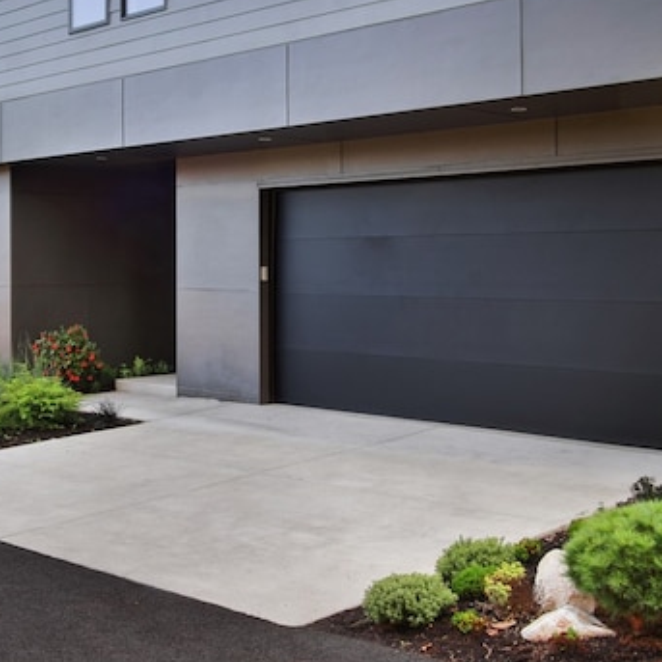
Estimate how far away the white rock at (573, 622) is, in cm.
394.5
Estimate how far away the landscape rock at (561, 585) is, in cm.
425.4
